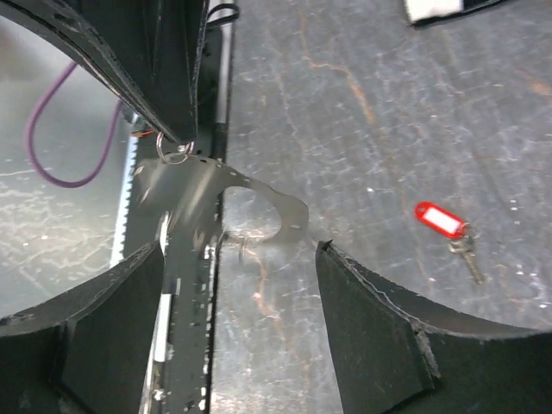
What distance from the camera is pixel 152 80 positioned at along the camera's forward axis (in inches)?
6.32

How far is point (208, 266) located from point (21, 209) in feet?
0.91

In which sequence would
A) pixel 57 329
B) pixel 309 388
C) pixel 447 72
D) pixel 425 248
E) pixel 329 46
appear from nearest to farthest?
pixel 57 329 → pixel 309 388 → pixel 425 248 → pixel 447 72 → pixel 329 46

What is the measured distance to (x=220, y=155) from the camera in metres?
0.44

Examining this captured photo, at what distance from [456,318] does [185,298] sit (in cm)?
35.3

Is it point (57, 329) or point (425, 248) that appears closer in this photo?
point (57, 329)

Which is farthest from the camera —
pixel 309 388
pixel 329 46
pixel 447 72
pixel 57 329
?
pixel 329 46

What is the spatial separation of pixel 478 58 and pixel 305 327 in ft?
1.13

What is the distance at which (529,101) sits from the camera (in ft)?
1.32

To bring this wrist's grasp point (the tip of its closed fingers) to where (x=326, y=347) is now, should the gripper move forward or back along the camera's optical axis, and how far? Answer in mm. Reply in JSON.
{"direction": "forward", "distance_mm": 212}

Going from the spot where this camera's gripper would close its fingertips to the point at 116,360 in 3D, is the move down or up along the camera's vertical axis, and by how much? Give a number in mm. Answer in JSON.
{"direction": "down", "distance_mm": 22}

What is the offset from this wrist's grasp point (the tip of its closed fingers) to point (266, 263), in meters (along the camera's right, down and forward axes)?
(0.005, 0.042, 0.245)

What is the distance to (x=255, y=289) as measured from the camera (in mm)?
388

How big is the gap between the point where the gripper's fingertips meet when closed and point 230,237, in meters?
0.26

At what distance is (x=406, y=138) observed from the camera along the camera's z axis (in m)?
0.41

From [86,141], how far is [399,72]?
1.317ft

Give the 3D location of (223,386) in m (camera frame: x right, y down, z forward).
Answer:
(-0.052, 0.178, 0.363)

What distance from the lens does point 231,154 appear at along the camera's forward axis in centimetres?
44.0

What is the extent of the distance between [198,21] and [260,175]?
0.870 ft

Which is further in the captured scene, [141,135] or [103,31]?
[141,135]

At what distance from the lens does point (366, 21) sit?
46.4 centimetres

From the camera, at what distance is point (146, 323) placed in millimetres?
119

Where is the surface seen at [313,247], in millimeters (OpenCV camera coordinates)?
(38, 42, 391)

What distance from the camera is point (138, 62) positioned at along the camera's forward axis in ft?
0.50

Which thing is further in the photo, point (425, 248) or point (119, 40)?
point (425, 248)

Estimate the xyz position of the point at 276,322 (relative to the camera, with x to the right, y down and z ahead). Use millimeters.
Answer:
(0, 115, 374)

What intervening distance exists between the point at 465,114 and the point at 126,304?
1.345ft
